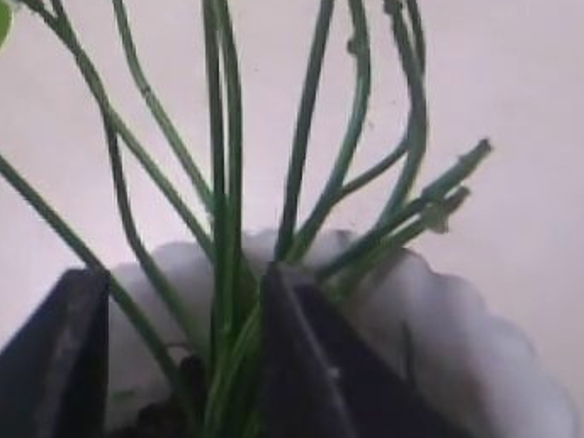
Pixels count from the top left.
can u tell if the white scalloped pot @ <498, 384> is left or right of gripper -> right
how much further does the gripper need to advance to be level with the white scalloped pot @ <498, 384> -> 2.4 centimeters
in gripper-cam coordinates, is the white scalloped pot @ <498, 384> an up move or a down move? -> down
